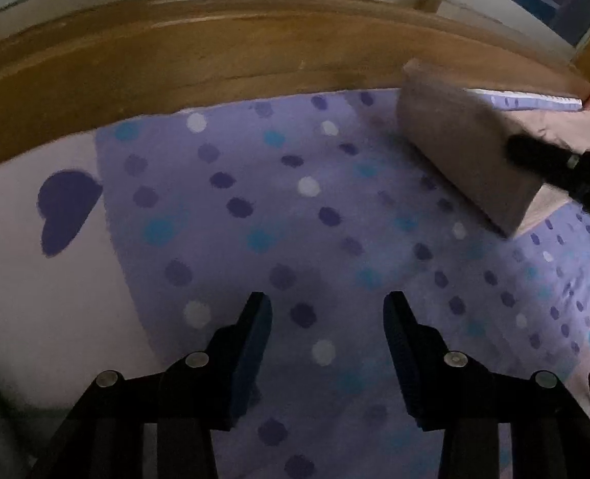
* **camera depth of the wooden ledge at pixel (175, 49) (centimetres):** 15.3
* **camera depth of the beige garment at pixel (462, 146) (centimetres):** 17.0
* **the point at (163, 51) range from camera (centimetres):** 15.0
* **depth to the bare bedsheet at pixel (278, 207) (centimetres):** 16.7
